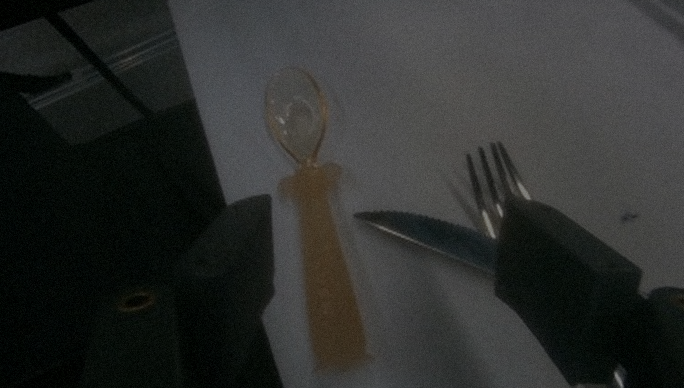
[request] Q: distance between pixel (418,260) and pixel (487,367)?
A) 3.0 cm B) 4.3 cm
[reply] B)
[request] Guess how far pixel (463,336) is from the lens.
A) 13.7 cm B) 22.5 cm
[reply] A)
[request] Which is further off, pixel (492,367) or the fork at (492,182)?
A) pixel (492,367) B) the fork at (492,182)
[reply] B)
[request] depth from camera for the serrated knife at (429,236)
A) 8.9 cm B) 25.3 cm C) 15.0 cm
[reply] C)
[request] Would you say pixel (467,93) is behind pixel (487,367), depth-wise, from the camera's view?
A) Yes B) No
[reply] A)
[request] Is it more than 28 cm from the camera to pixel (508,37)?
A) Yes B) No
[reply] B)
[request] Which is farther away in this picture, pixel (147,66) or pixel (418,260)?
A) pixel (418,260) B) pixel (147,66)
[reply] B)
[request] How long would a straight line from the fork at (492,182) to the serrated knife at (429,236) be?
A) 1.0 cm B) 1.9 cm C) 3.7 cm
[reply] C)
